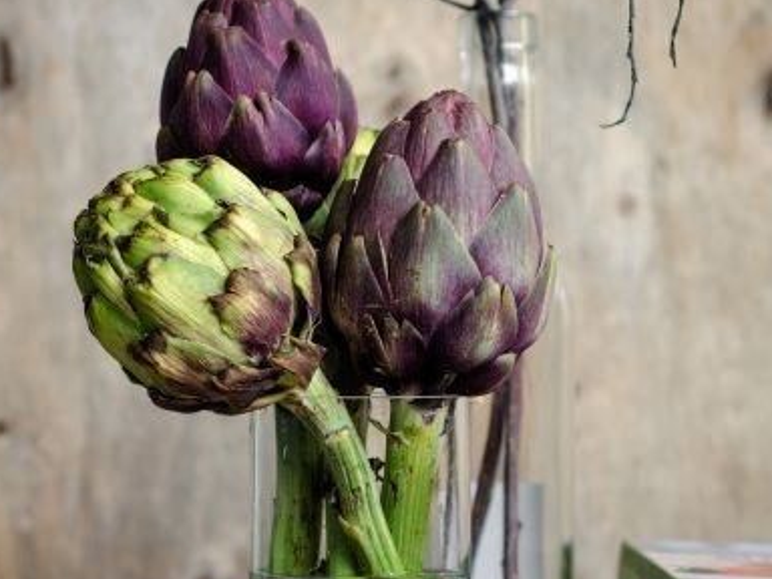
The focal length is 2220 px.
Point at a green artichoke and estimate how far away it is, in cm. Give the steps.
Location: (200, 286)
Endpoints: (113, 181), (288, 393)
Size in the image = √((288 − 113)² + (393 − 181)²) = 275 px
Real size ≈ 10.5 cm
Distance from the camera = focal length × real size / size in the image = 2220 × 10.5 / 275 = 84.8 cm
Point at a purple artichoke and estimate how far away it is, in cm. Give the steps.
Location: (441, 256)
Endpoints: (429, 393), (453, 91)
Size in the image = √((453 − 429)² + (393 − 91)²) = 303 px
Real size ≈ 12.0 cm
Distance from the camera = focal length × real size / size in the image = 2220 × 12.0 / 303 = 87.9 cm
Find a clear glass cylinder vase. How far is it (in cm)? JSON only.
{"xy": [527, 465], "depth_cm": 105.1}
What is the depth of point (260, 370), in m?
0.860
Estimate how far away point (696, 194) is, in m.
1.325
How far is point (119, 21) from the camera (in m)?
1.328
